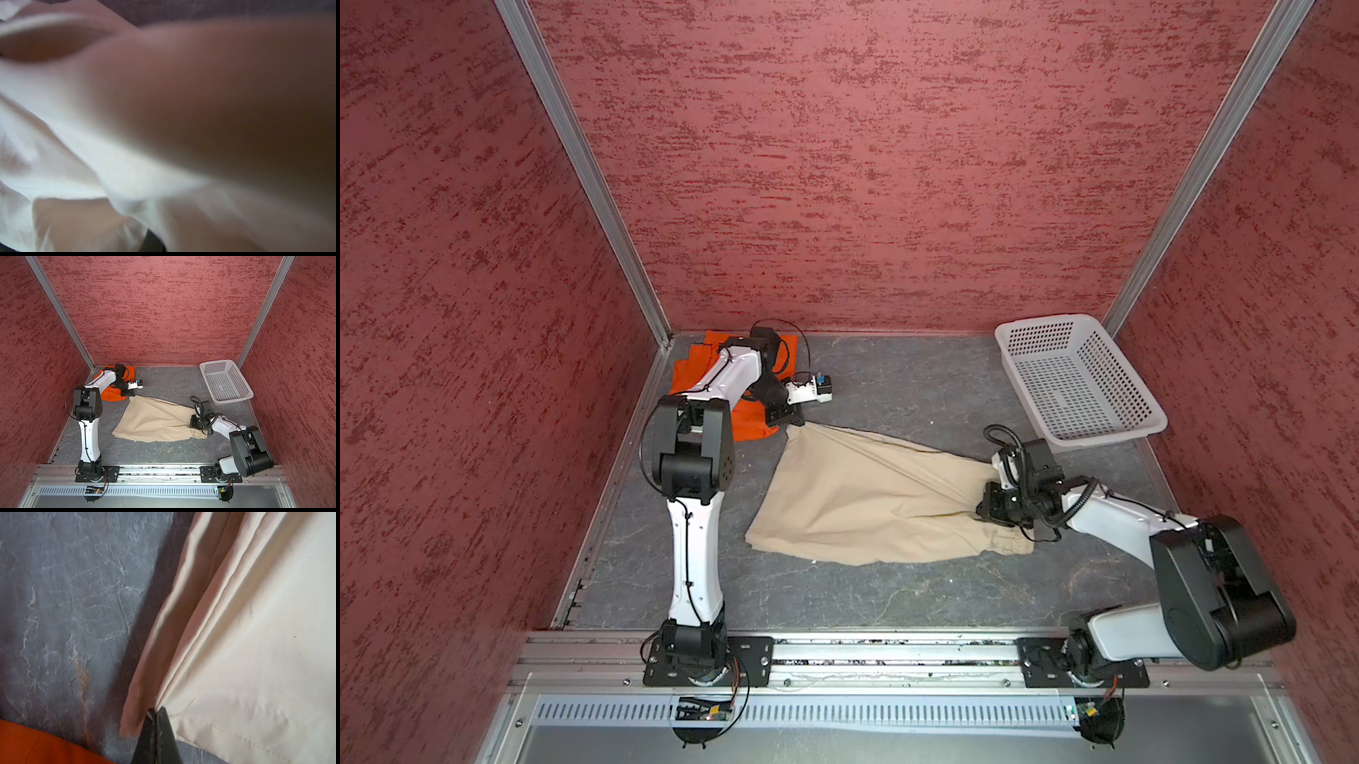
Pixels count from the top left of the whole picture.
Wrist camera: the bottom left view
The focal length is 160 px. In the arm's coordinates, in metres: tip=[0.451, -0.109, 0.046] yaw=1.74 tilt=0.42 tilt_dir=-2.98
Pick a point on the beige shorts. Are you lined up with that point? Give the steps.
Beige shorts: at (278, 630)
Going straight down, the gripper lands at: (154, 693)
Gap right in the picture ≈ 0.080 m
Gap up in the picture ≈ 0.045 m
Picture right, in the arm's axes = (cos(yaw), sin(yaw)) = (cos(1.74), sin(1.74)) = (-0.168, 0.986)
Picture up, in the arm's axes = (-sin(yaw), cos(yaw)) = (-0.986, -0.168)
Move = gap right × picture right + gap up × picture up = 0.080 × (-0.168, 0.986) + 0.045 × (-0.986, -0.168) = (-0.058, 0.071) m
Goal = tip + move = (0.451, -0.109) + (-0.058, 0.071) = (0.393, -0.038) m
Distance to move = √((-0.058)² + 0.071²) = 0.092 m
Lined up (within 0.02 m)? 0.092 ≥ 0.02, so no
